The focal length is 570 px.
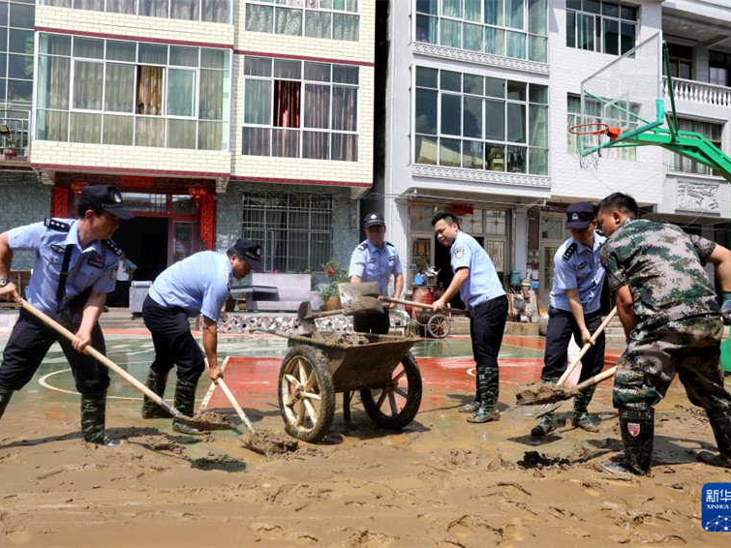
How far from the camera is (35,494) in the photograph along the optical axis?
3153 millimetres

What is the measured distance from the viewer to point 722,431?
3.81 m

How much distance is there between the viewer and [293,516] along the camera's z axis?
9.64 feet

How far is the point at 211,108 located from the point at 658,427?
522 inches

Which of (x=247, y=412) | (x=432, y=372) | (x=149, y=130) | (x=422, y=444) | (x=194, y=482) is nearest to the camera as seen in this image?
(x=194, y=482)

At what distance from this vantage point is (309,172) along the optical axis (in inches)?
620

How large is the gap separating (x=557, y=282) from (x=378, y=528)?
9.72 feet

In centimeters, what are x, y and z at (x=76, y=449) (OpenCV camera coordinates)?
(-202, 123, 396)

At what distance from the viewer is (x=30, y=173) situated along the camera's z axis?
15045 mm

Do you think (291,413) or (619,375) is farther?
(291,413)

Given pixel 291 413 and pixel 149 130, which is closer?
pixel 291 413

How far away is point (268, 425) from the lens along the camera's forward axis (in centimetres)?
486

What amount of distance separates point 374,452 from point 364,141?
42.8 ft

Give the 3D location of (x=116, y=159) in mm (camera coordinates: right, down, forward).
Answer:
(-6288, -2898, 14327)

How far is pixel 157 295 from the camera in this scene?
15.3 feet

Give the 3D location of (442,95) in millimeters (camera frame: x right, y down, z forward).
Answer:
(2197, -5074, 16277)

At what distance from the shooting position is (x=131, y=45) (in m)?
14.6

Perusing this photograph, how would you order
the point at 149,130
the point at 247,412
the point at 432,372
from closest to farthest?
the point at 247,412 < the point at 432,372 < the point at 149,130

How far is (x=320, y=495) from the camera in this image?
3213 millimetres

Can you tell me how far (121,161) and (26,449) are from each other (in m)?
11.8

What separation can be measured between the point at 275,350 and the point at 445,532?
7868mm

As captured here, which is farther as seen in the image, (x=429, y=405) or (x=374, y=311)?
(x=429, y=405)

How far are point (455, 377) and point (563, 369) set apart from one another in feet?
9.81
